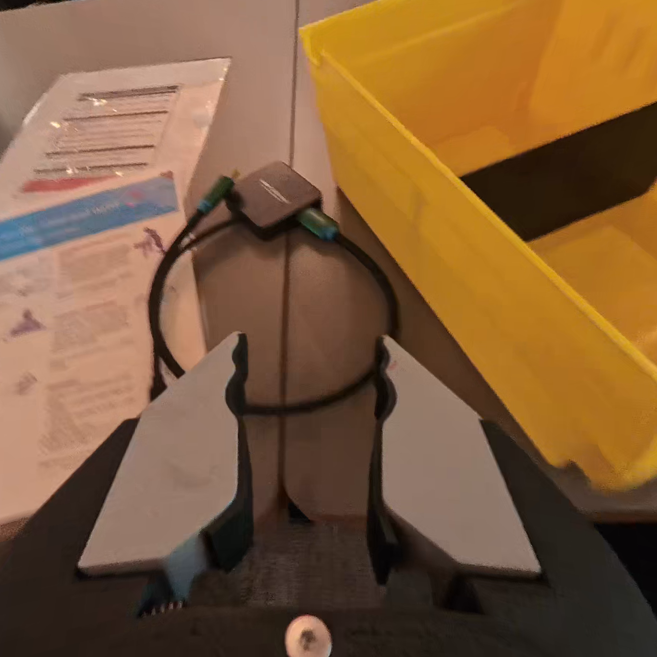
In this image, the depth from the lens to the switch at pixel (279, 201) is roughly 308 mm.
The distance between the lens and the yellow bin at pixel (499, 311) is 175 mm.
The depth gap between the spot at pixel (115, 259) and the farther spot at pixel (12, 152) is 104 mm.
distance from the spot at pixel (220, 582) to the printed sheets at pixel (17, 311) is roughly 320 mm
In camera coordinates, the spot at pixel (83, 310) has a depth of 279 mm.
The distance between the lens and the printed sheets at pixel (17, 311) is 284 mm.
